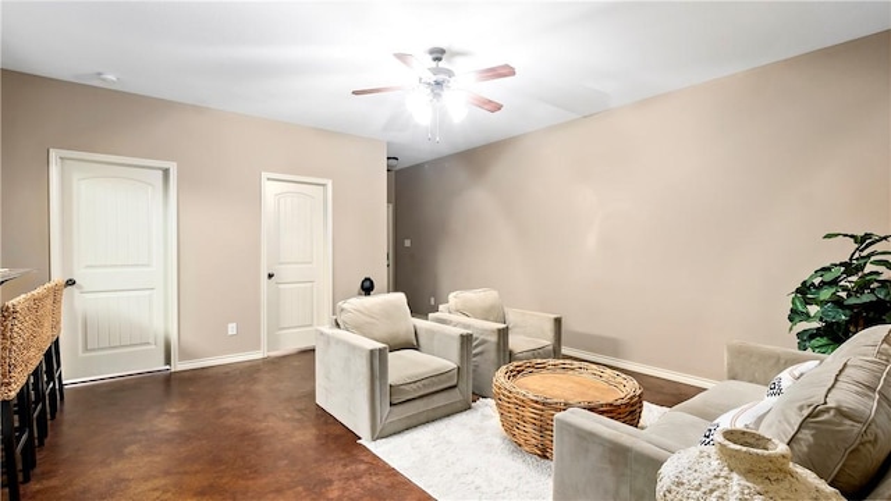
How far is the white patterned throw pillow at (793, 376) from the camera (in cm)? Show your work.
Opposite edges: (765, 396), (810, 360)
Physical size ≈ 22.5 cm
Apparent size = sqrt((810 - 765)^2 + (396 - 360)^2) = 58 px
Focal length ≈ 430 px
Depth = focal length * physical size / apparent size = 430 * 22.5 / 58 = 166.8 cm
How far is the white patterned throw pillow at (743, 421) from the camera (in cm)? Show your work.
Opposite edges: (699, 444), (777, 397)
Physical size ≈ 28.4 cm
Apparent size = sqrt((777 - 699)^2 + (444 - 397)^2) = 91 px
Depth = focal length * physical size / apparent size = 430 * 28.4 / 91 = 134.2 cm
